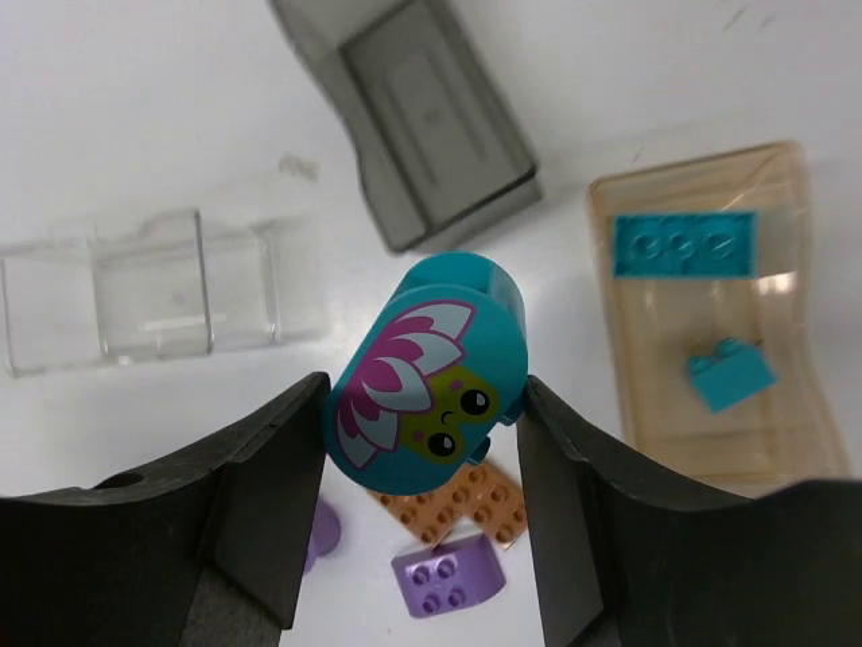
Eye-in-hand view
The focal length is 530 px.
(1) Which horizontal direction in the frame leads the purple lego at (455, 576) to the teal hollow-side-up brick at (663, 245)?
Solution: right
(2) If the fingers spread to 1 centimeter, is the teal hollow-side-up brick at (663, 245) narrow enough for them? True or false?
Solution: false
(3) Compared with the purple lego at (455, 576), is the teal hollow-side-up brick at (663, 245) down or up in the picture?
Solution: up
